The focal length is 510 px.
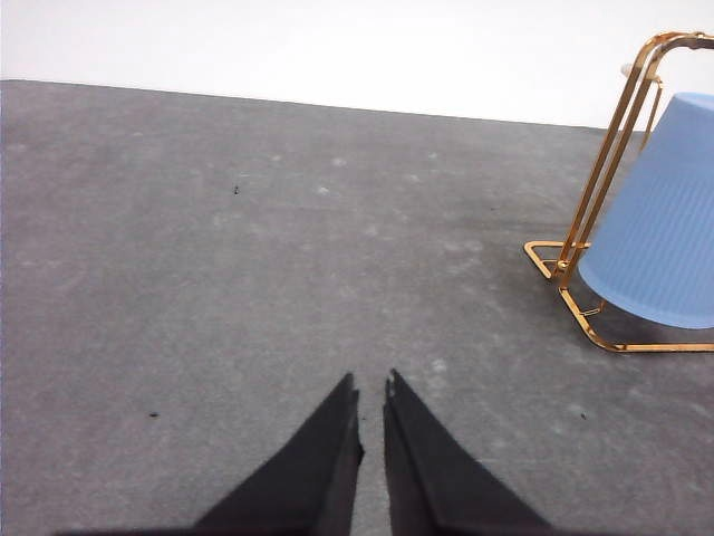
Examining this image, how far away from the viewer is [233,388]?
0.862 feet

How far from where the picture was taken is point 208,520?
0.231 ft

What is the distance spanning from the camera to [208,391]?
0.851ft

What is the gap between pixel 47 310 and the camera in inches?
11.67

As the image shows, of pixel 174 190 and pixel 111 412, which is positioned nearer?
pixel 111 412

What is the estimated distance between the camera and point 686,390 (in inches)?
11.87

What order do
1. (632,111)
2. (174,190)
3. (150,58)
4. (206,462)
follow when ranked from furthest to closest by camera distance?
(150,58), (174,190), (632,111), (206,462)

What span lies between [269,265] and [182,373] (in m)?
0.11

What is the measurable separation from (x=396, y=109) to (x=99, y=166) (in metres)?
0.39

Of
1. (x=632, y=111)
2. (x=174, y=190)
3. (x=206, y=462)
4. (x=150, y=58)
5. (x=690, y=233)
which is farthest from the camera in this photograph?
(x=150, y=58)

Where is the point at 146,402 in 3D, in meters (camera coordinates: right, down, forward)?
(-0.110, 0.066, 0.250)

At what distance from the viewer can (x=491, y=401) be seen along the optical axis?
10.89 inches

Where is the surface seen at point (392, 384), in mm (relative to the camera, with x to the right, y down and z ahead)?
(5, 28, 119)

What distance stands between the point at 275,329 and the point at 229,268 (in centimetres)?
7.2

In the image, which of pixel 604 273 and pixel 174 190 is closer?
pixel 604 273

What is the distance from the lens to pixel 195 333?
0.29 meters

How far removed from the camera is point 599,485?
240mm

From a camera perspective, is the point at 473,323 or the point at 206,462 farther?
the point at 473,323

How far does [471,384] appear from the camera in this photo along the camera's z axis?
286 millimetres

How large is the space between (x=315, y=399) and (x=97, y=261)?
0.19m

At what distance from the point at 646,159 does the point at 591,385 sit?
13.0 cm

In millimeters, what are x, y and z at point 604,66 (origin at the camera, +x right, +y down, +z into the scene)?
(315, -272, 690)

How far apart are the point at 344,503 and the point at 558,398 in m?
0.22
